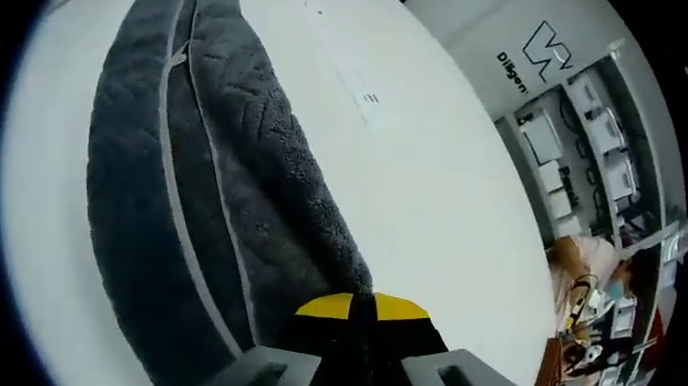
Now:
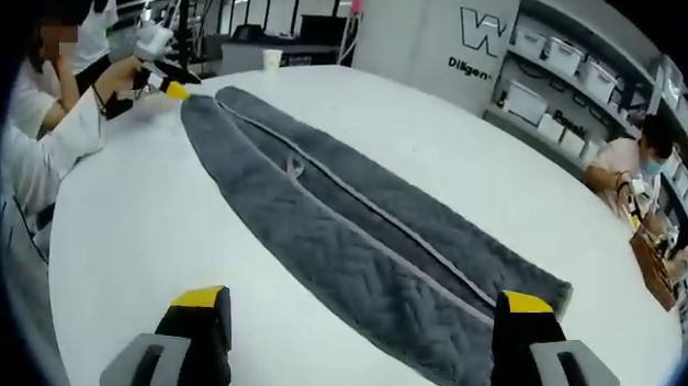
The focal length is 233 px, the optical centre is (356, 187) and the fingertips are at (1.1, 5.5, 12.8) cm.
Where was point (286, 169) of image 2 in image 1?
[175, 52]
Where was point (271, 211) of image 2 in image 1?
[111, 98]
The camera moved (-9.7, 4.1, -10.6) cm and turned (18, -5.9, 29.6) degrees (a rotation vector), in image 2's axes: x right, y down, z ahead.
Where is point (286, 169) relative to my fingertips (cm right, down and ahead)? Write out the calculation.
Match in image 1: (175, 52)
Lens distortion: too large to triangulate
Estimated depth ≈ 28.5 cm
Right of the camera ≈ -8.9 cm
Down from the camera ≈ -2.3 cm
Offset = (right, down, depth) - fingertips = (-8.9, -2.3, 28.5) - (1.1, 5.5, 12.8) = (-10.0, -7.8, 15.7) cm
Between the fingers? no
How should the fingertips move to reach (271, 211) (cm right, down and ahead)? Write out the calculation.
Match in image 1: (111, 98)
Lens distortion: too large to triangulate
Estimated depth ≈ 22.5 cm
Right of the camera ≈ -8.7 cm
Down from the camera ≈ 2.4 cm
Offset = (right, down, depth) - fingertips = (-8.7, 2.4, 22.5) - (1.1, 5.5, 12.8) = (-9.8, -3.1, 9.7) cm
Between the fingers? no
